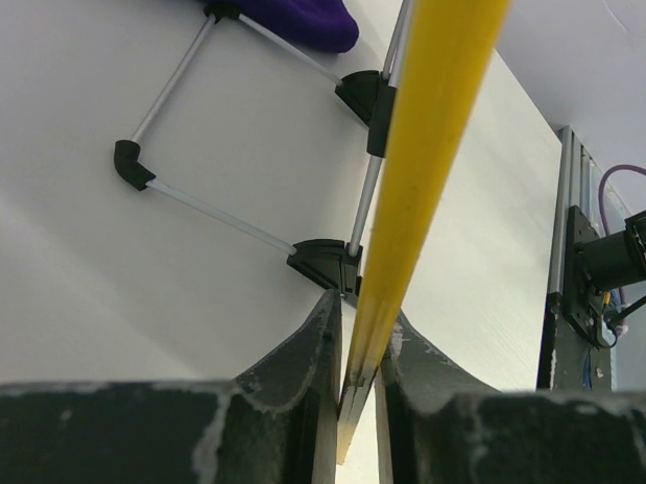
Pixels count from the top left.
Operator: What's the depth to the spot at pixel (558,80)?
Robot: About 0.684 m from the camera.
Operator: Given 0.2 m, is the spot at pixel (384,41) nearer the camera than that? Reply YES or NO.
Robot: NO
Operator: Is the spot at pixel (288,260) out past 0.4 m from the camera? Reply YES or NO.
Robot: NO
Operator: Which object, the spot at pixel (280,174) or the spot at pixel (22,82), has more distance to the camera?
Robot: The spot at pixel (280,174), it's more distant.
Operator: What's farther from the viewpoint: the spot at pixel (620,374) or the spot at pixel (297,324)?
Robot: I think the spot at pixel (620,374).
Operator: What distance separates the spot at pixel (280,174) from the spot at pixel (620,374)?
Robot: Just about 0.479 m.
